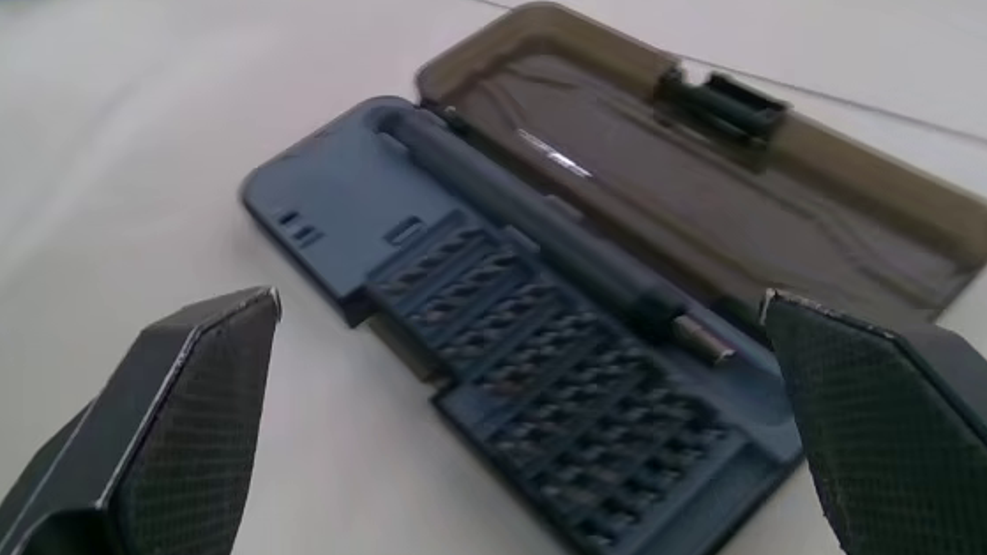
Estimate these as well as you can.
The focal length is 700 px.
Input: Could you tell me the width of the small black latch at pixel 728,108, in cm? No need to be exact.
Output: 2
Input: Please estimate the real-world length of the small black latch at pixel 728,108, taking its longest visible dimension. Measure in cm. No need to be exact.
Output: 5
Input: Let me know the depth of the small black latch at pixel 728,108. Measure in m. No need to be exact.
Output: 0.26
